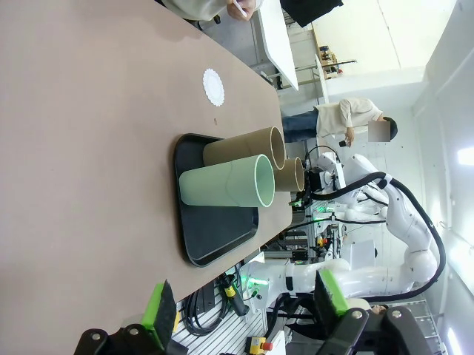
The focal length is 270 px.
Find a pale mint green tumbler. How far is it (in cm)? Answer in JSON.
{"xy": [241, 183], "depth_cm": 40.9}
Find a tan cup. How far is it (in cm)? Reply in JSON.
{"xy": [265, 140], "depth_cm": 48.6}
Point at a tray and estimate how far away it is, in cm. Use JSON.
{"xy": [211, 229], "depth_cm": 56.5}
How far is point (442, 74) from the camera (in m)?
2.525
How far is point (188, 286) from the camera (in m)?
0.477
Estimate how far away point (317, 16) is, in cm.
336.9
